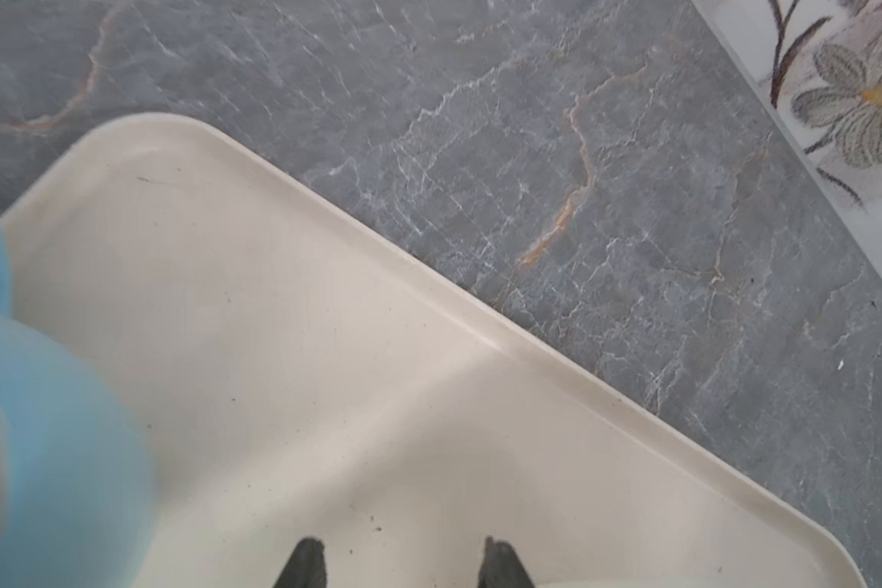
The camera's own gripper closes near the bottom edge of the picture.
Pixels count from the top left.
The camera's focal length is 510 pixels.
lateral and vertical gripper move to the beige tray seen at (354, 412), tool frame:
Left: 2 centimetres, down: 4 centimetres.
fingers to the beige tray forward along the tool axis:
8 centimetres.
